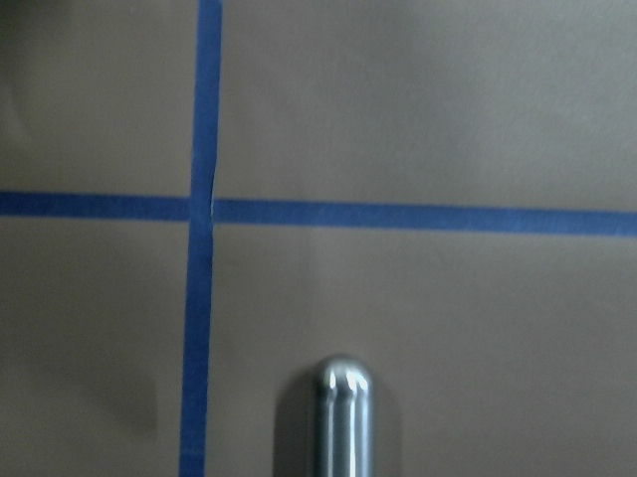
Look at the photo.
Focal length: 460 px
**What's the depth of the surface at (113, 191) in this frame?
Options: 17.9 centimetres | 9.2 centimetres**
17.9 centimetres

**What's the depth of the surface at (325, 161) in this frame?
Options: 17.8 centimetres | 26.4 centimetres**
17.8 centimetres

**What's the depth of the surface at (428, 204) in this frame?
Options: 35.6 centimetres | 17.7 centimetres | 71.5 centimetres | 8.8 centimetres**
17.7 centimetres

**What's the depth of the surface at (564, 130) in this frame?
Options: 17.7 centimetres | 25.2 centimetres**
17.7 centimetres

**What's the depth of the surface at (180, 282) in this frame?
Options: 8.8 centimetres | 17.8 centimetres**
17.8 centimetres

**What's the depth of the surface at (381, 348) in this frame?
Options: 8.0 centimetres | 17.5 centimetres | 38.3 centimetres**
17.5 centimetres

**Give the depth of the surface at (156, 29) relative to the camera.
Options: 128.8 centimetres | 67.0 centimetres | 18.1 centimetres | 34.8 centimetres**
18.1 centimetres

